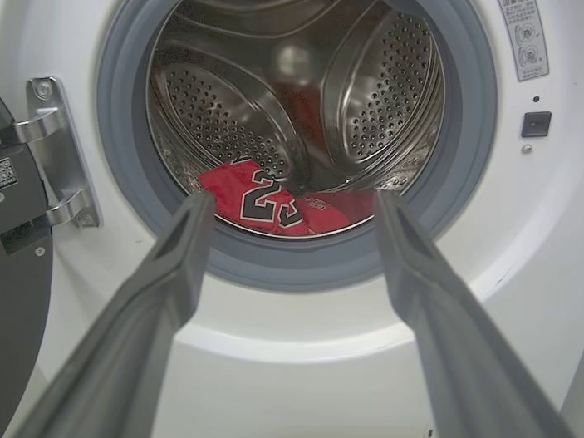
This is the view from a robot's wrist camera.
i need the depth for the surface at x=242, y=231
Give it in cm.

Roughly 49.7cm.

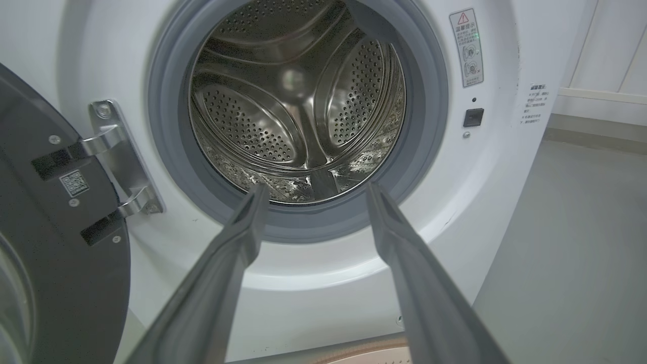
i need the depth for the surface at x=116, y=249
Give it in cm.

Roughly 25.4cm.

